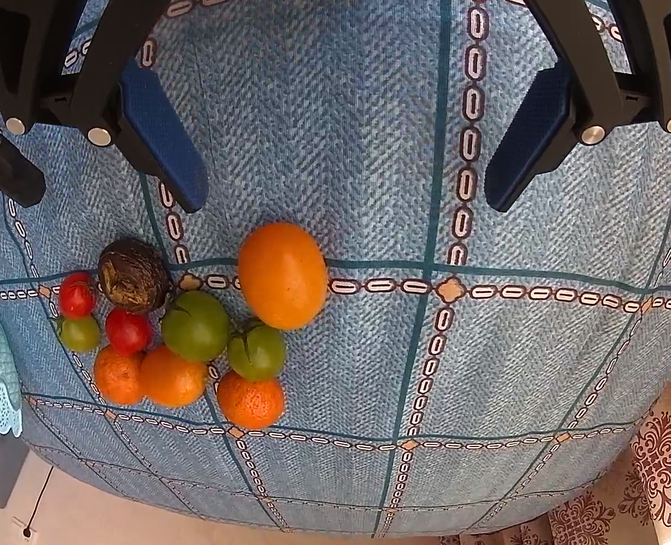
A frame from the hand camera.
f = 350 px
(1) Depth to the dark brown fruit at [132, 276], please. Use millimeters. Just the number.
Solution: 145
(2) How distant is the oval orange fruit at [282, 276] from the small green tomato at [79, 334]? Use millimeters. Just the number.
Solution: 148
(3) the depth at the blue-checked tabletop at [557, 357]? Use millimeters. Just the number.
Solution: 168
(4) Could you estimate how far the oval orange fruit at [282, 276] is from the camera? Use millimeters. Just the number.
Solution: 127
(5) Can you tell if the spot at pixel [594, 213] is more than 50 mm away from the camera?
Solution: yes
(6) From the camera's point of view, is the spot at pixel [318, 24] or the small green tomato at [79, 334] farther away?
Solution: small green tomato at [79, 334]
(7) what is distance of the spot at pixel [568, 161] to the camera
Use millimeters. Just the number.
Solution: 116
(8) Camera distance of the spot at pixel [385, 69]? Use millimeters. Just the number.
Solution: 110
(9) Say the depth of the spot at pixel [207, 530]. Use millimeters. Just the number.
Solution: 837
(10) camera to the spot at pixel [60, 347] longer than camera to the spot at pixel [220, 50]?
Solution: yes
